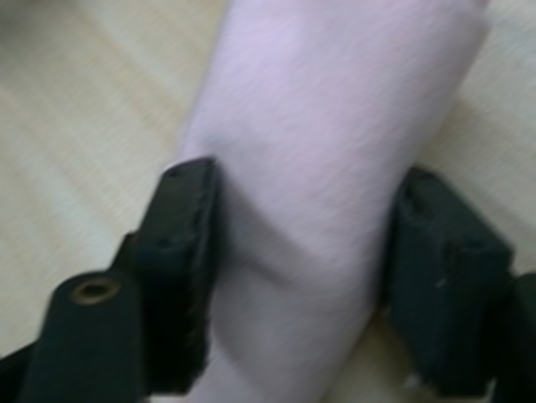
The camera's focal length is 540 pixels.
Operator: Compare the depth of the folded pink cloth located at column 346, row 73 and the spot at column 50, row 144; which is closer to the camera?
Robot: the folded pink cloth located at column 346, row 73
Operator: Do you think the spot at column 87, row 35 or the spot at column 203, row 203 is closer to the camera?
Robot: the spot at column 203, row 203
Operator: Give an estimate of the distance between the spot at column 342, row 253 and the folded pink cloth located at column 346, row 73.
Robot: 1.1 inches
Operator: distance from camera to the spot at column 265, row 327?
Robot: 3.5 inches
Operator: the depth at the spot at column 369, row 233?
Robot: 3.3 inches
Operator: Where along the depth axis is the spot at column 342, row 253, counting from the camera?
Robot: 3.3 inches
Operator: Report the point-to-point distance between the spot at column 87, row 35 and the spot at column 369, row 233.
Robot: 4.1 inches
